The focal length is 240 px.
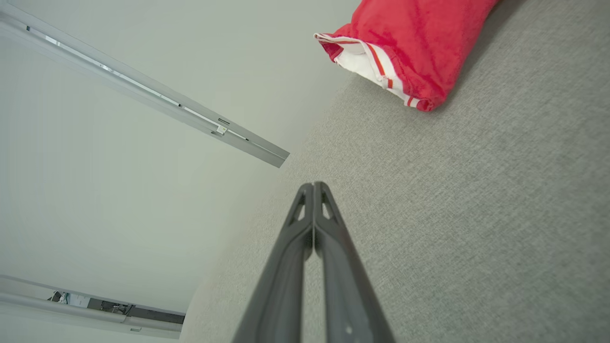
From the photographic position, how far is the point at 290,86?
70.2cm

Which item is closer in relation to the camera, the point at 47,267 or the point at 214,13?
the point at 214,13

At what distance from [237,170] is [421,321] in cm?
75.6

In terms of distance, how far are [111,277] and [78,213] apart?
366 millimetres

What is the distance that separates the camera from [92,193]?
0.770 m

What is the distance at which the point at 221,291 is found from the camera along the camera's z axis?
1.571ft

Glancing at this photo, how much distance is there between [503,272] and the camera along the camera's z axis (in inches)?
4.54

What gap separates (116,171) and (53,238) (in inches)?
15.26

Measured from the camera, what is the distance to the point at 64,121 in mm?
635

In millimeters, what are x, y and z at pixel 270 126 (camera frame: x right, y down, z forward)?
(-112, -144, 758)

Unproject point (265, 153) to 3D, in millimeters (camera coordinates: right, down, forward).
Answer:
(-137, -60, 805)

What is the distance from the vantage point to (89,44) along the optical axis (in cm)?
54.3

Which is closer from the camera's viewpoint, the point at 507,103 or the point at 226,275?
the point at 507,103

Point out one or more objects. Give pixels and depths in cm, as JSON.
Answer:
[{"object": "garment", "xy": [419, 43], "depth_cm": 17.9}]

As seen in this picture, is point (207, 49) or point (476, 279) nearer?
point (476, 279)

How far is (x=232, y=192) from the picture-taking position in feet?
2.844

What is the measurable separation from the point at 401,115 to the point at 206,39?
0.583 metres

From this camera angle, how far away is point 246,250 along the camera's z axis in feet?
1.432
